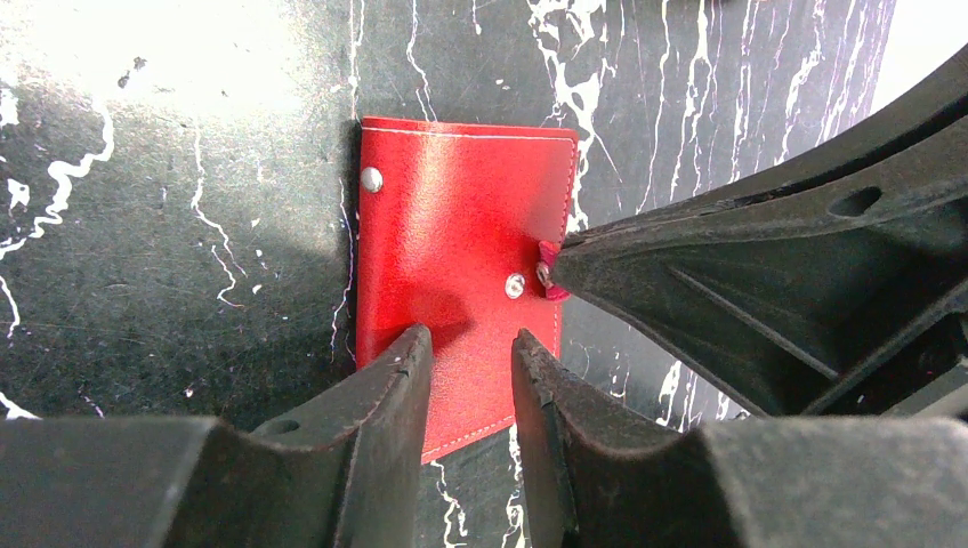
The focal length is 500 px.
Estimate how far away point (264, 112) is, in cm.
11.6
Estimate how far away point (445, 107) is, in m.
0.151
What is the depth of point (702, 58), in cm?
24.9
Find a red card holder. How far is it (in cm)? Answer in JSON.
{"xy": [461, 211], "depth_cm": 14.8}
